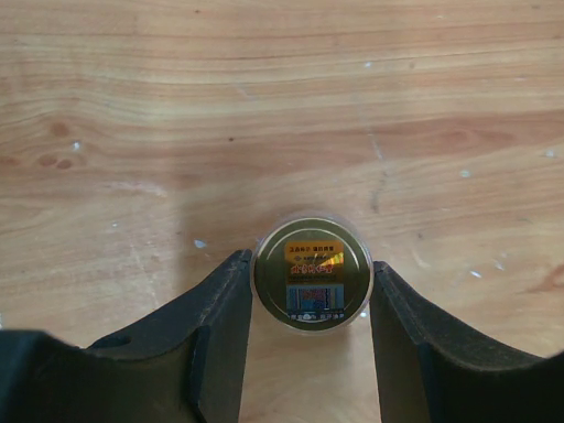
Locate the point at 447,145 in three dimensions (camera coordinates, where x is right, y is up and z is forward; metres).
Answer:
(0.064, 0.025, 0.163)

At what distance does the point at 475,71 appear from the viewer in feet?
0.536

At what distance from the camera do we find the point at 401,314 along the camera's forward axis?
0.095m

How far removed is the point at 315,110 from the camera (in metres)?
0.156

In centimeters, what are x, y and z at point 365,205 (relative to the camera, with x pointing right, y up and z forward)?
(3.1, 0.2, 15.9)

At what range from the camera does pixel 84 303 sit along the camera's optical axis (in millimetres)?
148

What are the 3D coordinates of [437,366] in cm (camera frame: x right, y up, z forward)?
(2.5, -2.5, 6.7)

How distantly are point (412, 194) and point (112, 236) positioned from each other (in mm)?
108

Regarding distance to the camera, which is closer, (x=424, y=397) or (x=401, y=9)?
(x=424, y=397)

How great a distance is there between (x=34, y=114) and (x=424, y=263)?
0.478 feet

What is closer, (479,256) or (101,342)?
(101,342)

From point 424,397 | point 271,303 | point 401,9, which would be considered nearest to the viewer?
point 424,397

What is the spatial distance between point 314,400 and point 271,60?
12.5cm

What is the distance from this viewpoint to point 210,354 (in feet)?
0.290

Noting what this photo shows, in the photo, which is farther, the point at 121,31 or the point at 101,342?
the point at 121,31

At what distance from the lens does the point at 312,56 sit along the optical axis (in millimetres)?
156

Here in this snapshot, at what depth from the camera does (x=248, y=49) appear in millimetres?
153

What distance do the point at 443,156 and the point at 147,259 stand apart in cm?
11.5

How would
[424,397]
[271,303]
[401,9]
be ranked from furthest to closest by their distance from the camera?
1. [401,9]
2. [271,303]
3. [424,397]

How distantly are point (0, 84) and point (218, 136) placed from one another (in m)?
0.070

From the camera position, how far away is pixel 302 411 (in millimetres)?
157

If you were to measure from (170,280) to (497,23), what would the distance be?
0.521 ft

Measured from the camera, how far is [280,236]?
0.135 m
